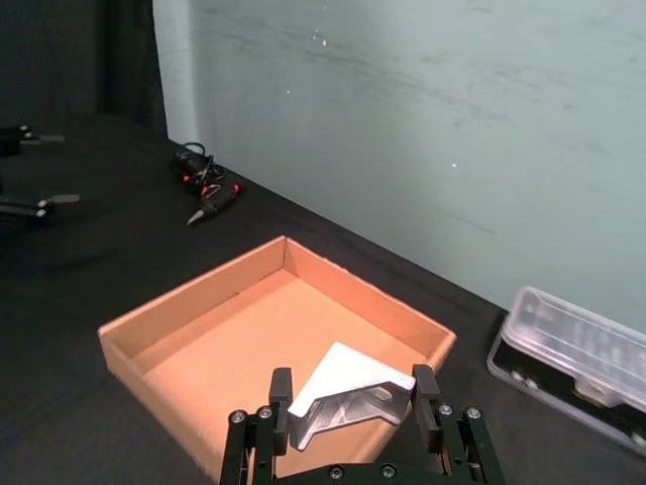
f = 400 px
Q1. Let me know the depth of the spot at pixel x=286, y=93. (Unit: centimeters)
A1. 87.5 centimeters

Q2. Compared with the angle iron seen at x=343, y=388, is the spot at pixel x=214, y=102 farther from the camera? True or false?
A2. true

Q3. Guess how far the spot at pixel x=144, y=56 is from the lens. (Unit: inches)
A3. 35.9 inches

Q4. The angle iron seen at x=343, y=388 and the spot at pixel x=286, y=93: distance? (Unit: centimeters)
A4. 82.7 centimeters

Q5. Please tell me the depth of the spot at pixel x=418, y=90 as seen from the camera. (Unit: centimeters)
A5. 68.7 centimeters

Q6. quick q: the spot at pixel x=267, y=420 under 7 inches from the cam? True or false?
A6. true

